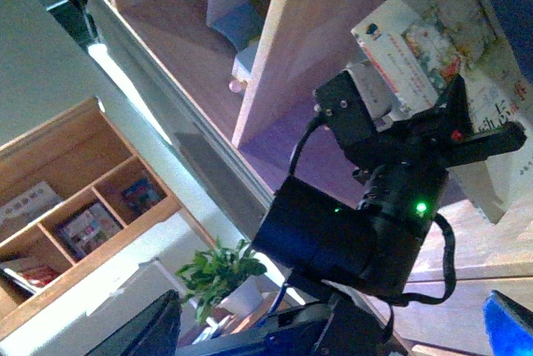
Prompt: In the end effector frame, what up/down move lines me up with the booklet seen at (x=421, y=48) in centimeters? Answer in a sentence.
Response: Measured in the wrist cam image, the booklet seen at (x=421, y=48)'s vertical distance from the end effector's aim line is 3.9 centimetres up.

Prompt: Camera-to-booklet seen at (x=421, y=48) range in centimeters? Answer in a sentence.
Response: Along the camera's viewing axis, the booklet seen at (x=421, y=48) is 31.6 centimetres out.

Prompt: Does the booklet seen at (x=421, y=48) lie on the left-hand or right-hand side of the gripper? Answer in a sentence.
Response: The side of the gripper that the booklet seen at (x=421, y=48) is on is the right.

